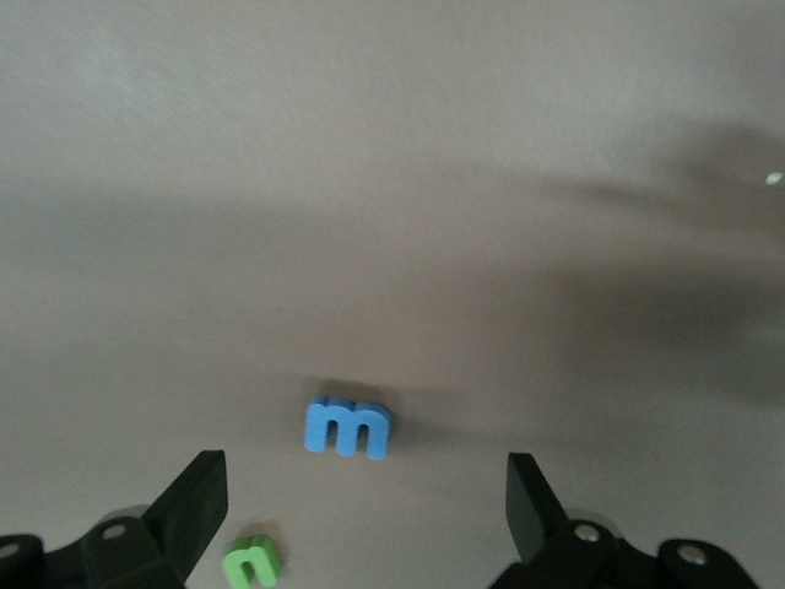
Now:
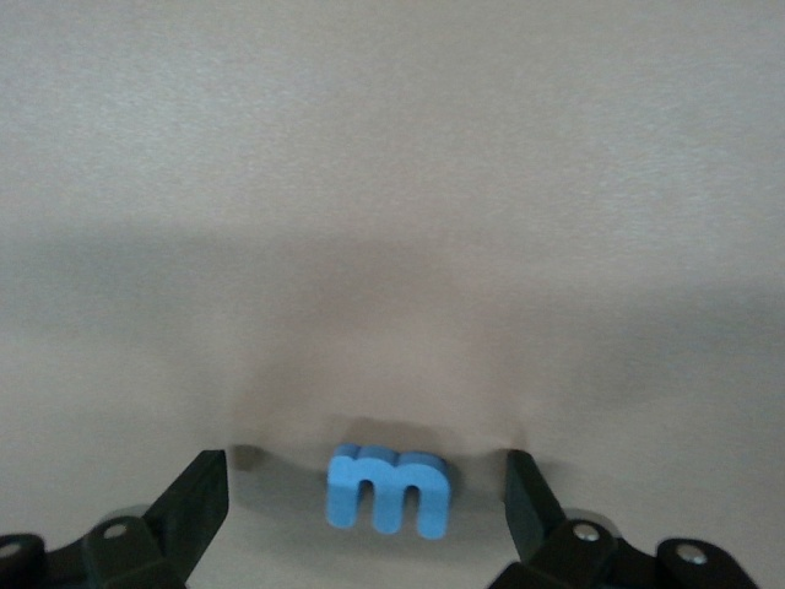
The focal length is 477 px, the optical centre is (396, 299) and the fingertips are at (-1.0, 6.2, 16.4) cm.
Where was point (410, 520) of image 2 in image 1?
[362, 448]
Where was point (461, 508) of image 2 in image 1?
[397, 439]
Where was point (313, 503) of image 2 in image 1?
[295, 436]
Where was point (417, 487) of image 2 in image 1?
[367, 426]
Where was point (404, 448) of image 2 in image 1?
[359, 399]
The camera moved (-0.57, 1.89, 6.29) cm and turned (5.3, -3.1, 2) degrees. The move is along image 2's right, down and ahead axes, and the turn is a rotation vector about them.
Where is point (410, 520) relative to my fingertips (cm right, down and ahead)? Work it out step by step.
Match in image 1: (362, 448)
Lens distortion: small
Corrected for the turn = (362, 448) rotated by (-5.3, 3.1, -2) degrees = (393, 498)
Parallax in y = 498 - 520 = -22 px
Pixels from centre = 498 - 299 = 199 px
Depth = (focal length * move down - pixels from centre * move ahead) / parallax = (477 * 1.89 - 199 * 6.29) / (-22) = (901.53 - 1251.71) / (-22) = -350.18 / (-22) = 15.9 cm
Right of the camera = (x - centre x) * depth / focal length = (410 - 396) * 15.9 / 477 = 0.5 cm
Down from the camera = (y - centre y) * depth / focal length = (520 - 299) * 15.9 / 477 = 7.4 cm
Offset = (right, down, depth) - fingertips = (0.5, 7.4, 15.9) - (-1.0, 6.2, 16.4) = (1.5, 1.2, -0.5) cm
Between the fingers? maybe
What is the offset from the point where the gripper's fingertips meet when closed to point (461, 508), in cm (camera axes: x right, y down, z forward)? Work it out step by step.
Match in image 1: (397, 439)
Lens distortion: small
Corrected for the turn = (397, 439) rotated by (-5.3, 3.1, -2) degrees = (429, 488)
Parallax in x = 429 - 461 = -32 px
Pixels from centre = 429 - 396 = 33 px
Depth = (focal length * move right - pixels from centre * move ahead) / parallax = (477 * (-0.57) - 33 * 6.29) / (-32) = (-271.89 - 207.57) / (-32) = -479.46 / (-32) = 15.0 cm
Right of the camera = (x - centre x) * depth / focal length = (461 - 396) * 15.0 / 477 = 2.0 cm
Down from the camera = (y - centre y) * depth / focal length = (508 - 299) * 15.0 / 477 = 6.6 cm
Offset = (right, down, depth) - fingertips = (2.0, 6.6, 15.0) - (-1.0, 6.2, 16.4) = (3.0, 0.4, -1.4) cm
Between the fingers? maybe
